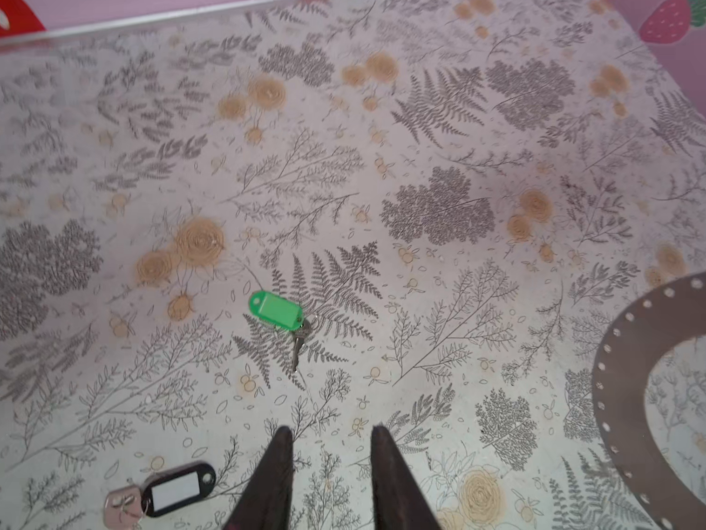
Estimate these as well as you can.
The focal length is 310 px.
Prompt: Going sideways, which direction moves the gripper away from the green key at (274, 309): right or left?
A. right
B. left
Response: A. right

Prompt: Horizontally in the frame, is the hand to the right or left of the black-rimmed key at (178, 489)?
A. left
B. right
Response: B. right

Prompt: Vertical direction only, in the image: which way is the black-rimmed key at (178, 489) from the green key at (274, 309), up or down?
A. down
B. up
Response: A. down

